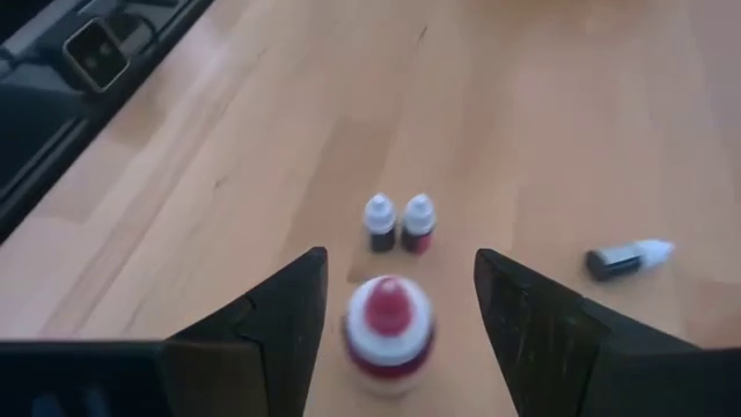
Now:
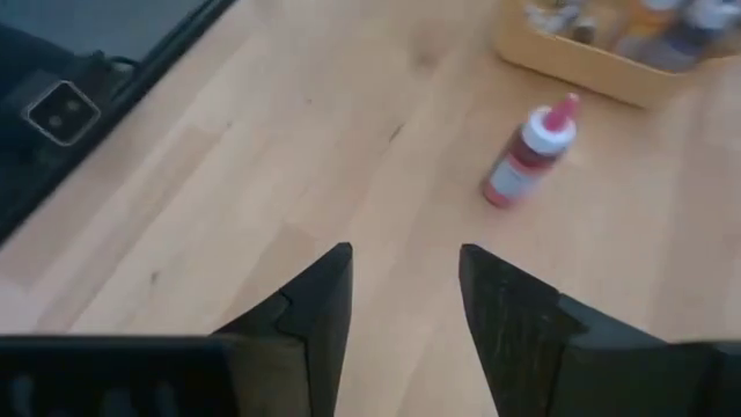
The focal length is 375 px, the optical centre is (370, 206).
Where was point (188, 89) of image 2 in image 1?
[209, 39]
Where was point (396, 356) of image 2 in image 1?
[489, 195]
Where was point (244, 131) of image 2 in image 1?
[275, 57]
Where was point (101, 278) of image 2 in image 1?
[161, 193]
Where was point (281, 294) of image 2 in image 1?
on the gripper
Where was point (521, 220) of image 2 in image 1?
[561, 73]
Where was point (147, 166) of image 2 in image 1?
[185, 99]
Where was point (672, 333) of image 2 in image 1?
out of view
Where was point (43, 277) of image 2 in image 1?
[99, 204]
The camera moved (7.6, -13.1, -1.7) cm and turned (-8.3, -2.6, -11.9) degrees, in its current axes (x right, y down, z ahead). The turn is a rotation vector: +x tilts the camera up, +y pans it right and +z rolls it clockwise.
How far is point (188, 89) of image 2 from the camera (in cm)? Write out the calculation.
Match in image 1: (209, 39)
Lens distortion: small
With the camera's turn undone = (209, 39) rotated by (8.3, 2.6, 11.9) degrees = (262, -58)
Parallax in y = -58 - 89 = -147 px
Pixels from centre = -58 - 206 = -264 px
Depth = (focal length * move down - pixels from centre * move ahead) / parallax = (375 * (-13.1) - (-264) * (-1.7)) / (-147) = (-4912.5 - 448.8) / (-147) = -5361.3 / (-147) = 36.5 cm
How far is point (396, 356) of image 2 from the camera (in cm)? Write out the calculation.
Match in image 1: (489, 195)
Lens distortion: small
With the camera's turn undone = (489, 195) rotated by (8.3, 2.6, 11.9) degrees = (515, 167)
Parallax in y = 167 - 356 = -189 px
Pixels from centre = 167 - 206 = -39 px
Depth = (focal length * move down - pixels from centre * move ahead) / parallax = (375 * (-13.1) - (-39) * (-1.7)) / (-189) = (-4912.5 - 66.3) / (-189) = -4978.8 / (-189) = 26.3 cm
